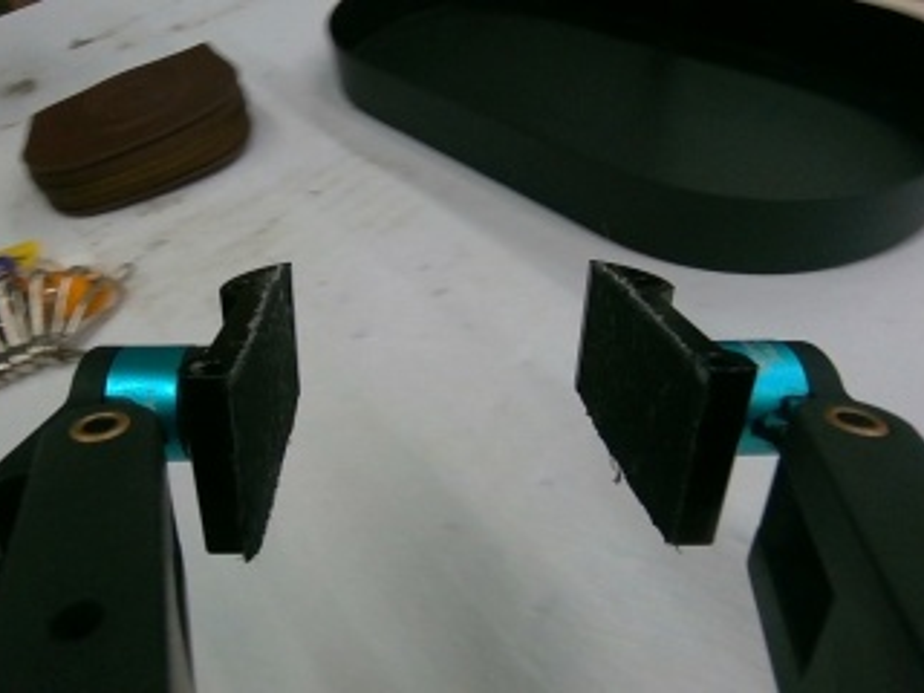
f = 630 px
Prompt: Rotating the image by a half turn, which half holds the brown leather pouch, left or right?
Response: right

Prompt: Which side of the image has the black oval tray at (743, 131) in it, left or right?
Response: right

Prompt: Suppose a toy car drives from the brown leather pouch straight to the photo's right side. Does it have to cross the middle of the photo?
Response: yes

